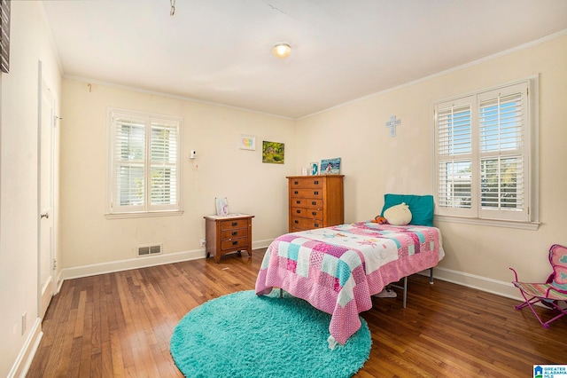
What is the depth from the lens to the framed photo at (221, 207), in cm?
471.5
